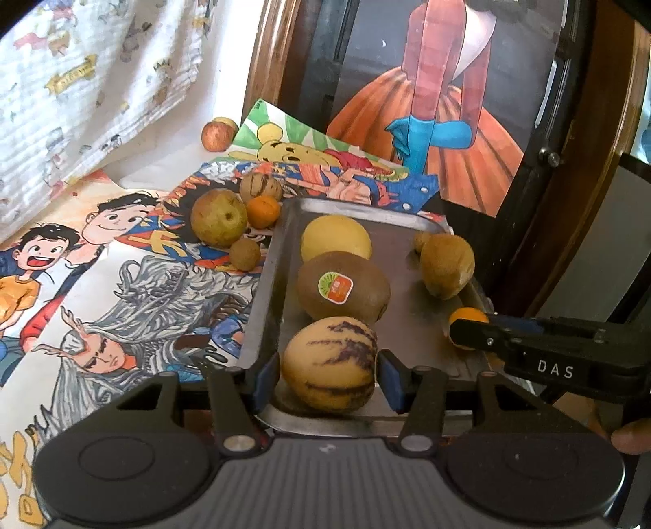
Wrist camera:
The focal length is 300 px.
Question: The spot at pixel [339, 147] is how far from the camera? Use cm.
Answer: 62.0 centimeters

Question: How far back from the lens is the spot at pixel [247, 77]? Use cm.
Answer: 51.9 centimeters

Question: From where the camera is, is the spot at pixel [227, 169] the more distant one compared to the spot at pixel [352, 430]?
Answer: yes

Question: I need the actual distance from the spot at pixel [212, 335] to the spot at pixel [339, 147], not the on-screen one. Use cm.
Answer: 55.9 centimeters

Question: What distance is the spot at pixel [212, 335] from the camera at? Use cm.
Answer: 18.1 centimeters

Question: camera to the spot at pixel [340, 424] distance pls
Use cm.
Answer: 14.6 centimeters

